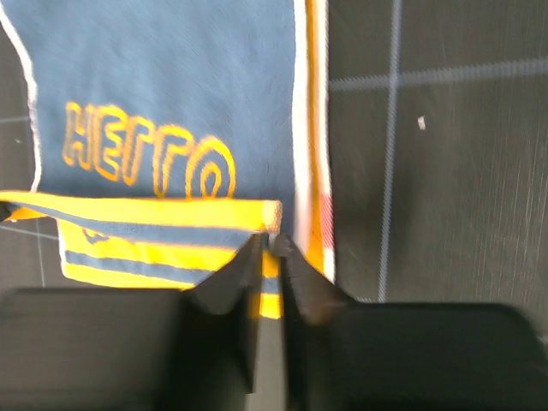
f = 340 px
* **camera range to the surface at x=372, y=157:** 161 millimeters.
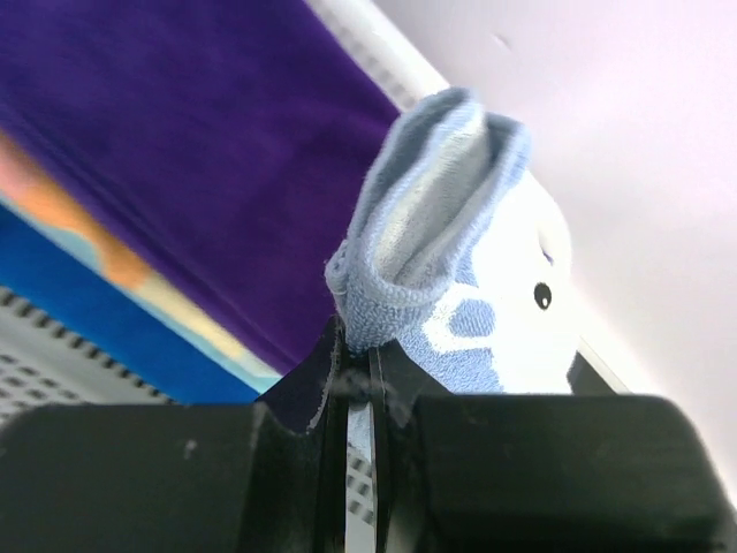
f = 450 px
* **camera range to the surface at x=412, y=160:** 133 millimeters.
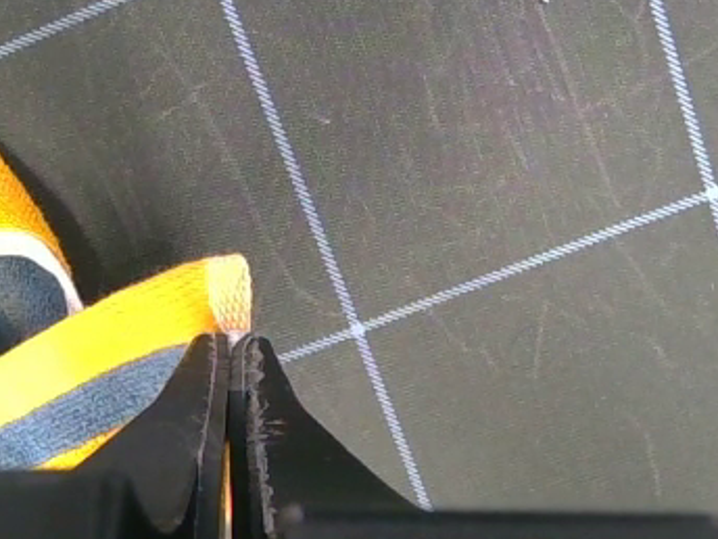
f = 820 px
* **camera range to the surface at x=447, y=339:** 238 millimeters.
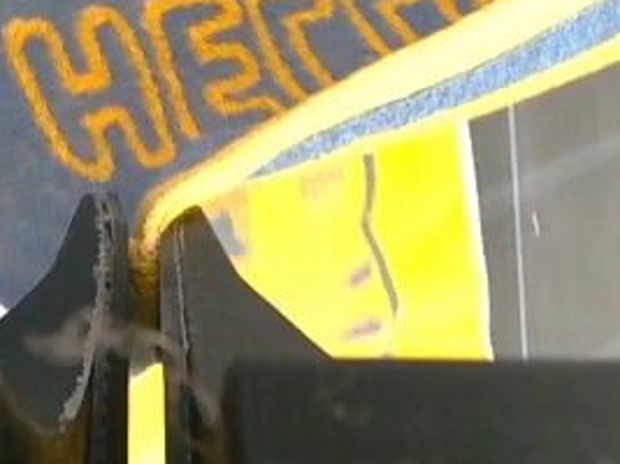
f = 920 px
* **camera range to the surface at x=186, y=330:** 91 millimeters.
